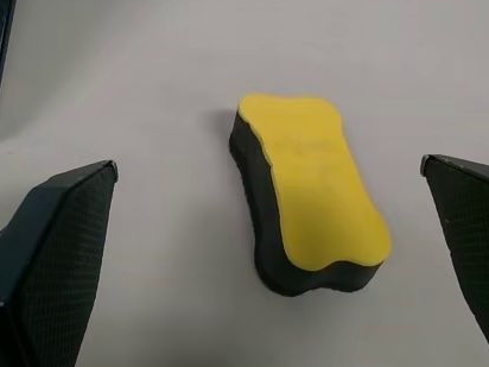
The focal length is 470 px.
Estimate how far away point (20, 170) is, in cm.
14.1
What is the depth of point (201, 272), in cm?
13.3
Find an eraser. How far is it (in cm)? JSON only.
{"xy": [306, 194], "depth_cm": 13.7}
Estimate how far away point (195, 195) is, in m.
0.151
